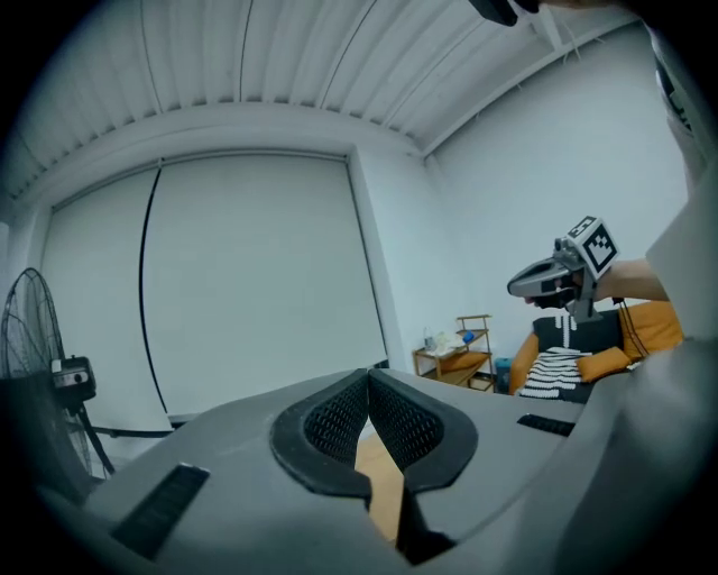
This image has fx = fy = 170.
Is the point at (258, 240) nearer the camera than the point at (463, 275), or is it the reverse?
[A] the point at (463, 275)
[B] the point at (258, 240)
B
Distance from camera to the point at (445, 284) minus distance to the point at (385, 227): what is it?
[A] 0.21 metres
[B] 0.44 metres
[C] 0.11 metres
A
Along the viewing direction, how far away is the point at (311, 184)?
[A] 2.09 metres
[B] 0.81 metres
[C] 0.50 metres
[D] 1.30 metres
D
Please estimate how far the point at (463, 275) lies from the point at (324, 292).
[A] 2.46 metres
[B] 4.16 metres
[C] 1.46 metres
C
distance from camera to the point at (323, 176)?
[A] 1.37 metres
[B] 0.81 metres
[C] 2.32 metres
A
